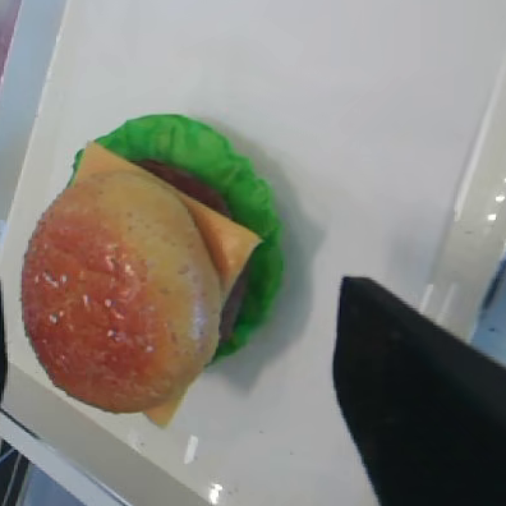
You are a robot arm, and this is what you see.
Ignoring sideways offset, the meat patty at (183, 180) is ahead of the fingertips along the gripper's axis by 5.3 in.
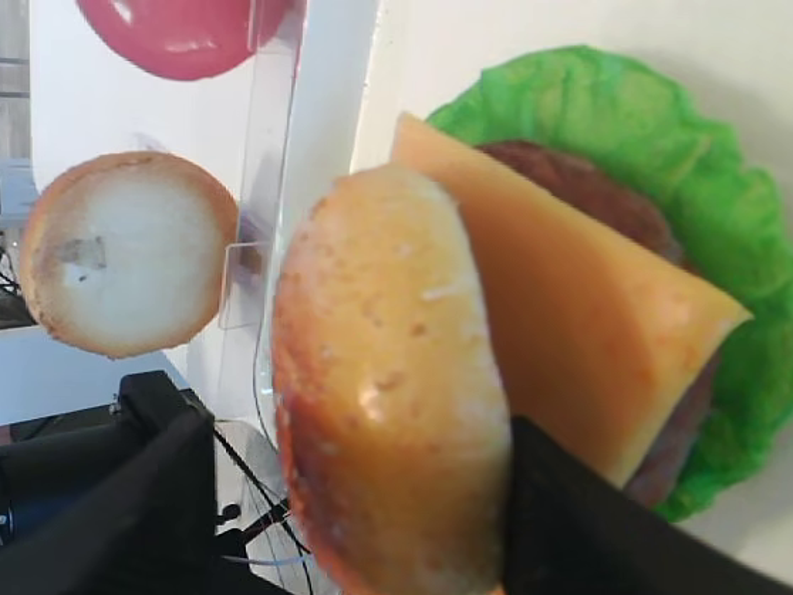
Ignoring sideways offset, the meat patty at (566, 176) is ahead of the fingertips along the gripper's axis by 1.5 in.
